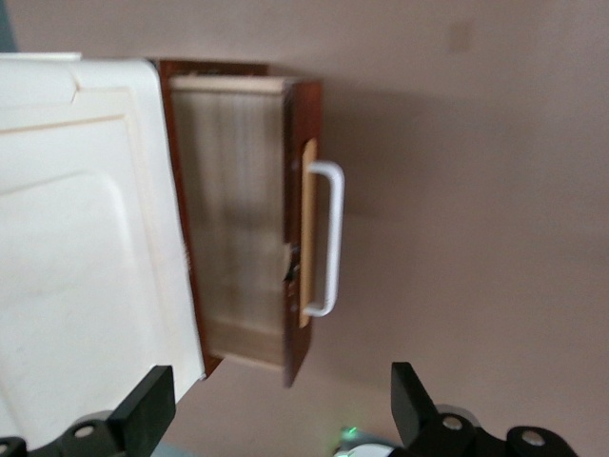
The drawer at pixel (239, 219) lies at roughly 37.0 centimetres from the camera.
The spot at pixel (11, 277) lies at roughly 22.0 centimetres from the camera.
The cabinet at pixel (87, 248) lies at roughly 26.5 centimetres from the camera.
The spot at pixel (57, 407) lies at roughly 25.7 centimetres from the camera.
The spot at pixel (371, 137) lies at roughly 46.9 centimetres from the camera.
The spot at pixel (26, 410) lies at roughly 23.8 centimetres from the camera.
